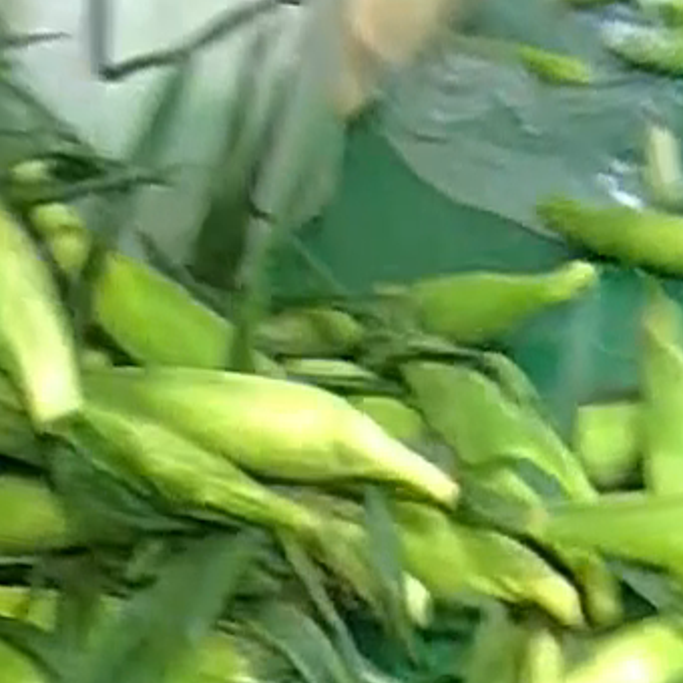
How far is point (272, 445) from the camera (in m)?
0.732
